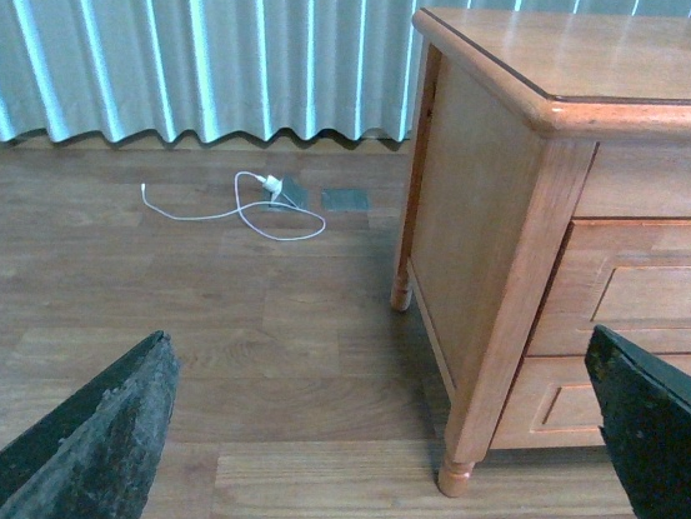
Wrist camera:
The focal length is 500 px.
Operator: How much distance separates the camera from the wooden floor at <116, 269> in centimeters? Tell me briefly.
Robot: Looks like 100.1 cm.
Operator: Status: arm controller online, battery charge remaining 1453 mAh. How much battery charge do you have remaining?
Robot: The remaining battery charge is 1453 mAh.
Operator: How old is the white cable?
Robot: I can't tell the age of the cable from a photo.
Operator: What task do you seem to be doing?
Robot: Possibly approaching a cable to pick up.
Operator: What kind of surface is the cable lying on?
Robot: A wood-look plank floor.
